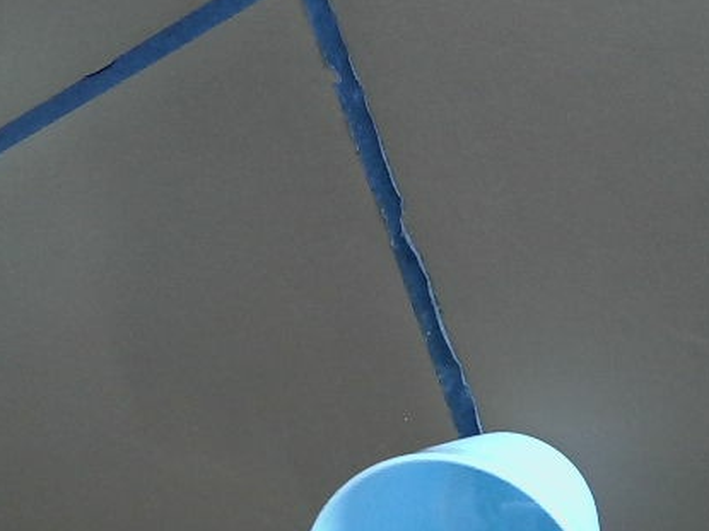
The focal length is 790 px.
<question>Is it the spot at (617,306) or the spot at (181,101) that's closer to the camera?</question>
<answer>the spot at (617,306)</answer>
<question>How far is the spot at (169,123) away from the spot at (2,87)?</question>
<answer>about 8.6 cm</answer>
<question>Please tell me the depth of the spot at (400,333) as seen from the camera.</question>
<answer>about 27.6 cm</answer>
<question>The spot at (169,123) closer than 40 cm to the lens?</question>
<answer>yes</answer>
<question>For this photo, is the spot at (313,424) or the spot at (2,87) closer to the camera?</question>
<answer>the spot at (313,424)</answer>
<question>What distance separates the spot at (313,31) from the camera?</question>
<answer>about 29.0 cm</answer>
